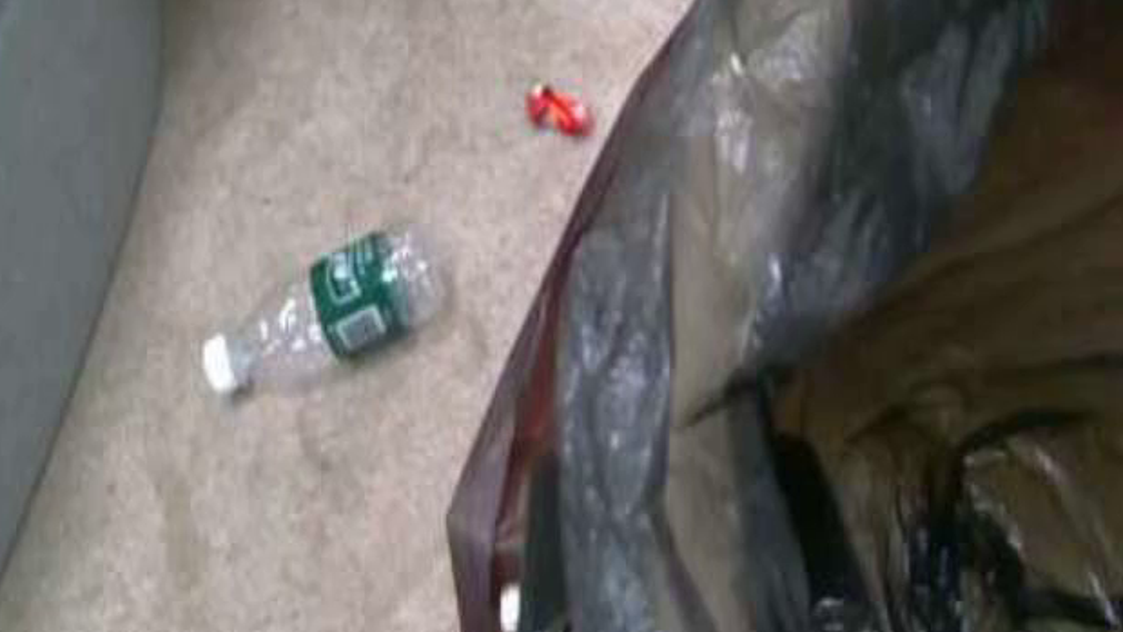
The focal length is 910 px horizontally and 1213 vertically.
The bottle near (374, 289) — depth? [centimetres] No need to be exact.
About 69 centimetres from the camera.
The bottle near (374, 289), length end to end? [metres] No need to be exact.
Somewhere around 0.19 metres.
